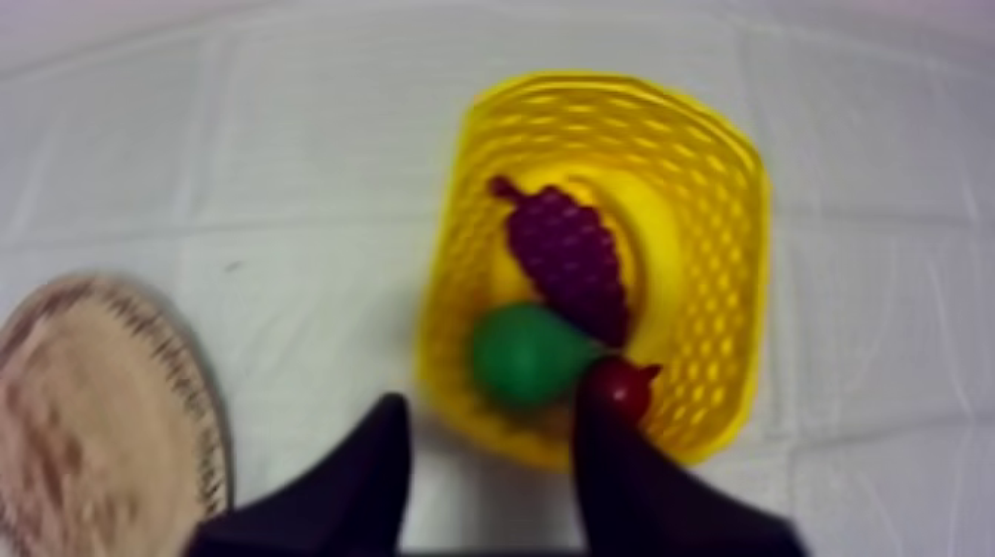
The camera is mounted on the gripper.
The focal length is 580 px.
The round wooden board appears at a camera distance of 364 millimeters.
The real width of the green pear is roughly 64 millimeters.
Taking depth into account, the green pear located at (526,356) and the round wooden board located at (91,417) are 359 millimeters apart.
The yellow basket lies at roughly 331 millimeters from the camera.
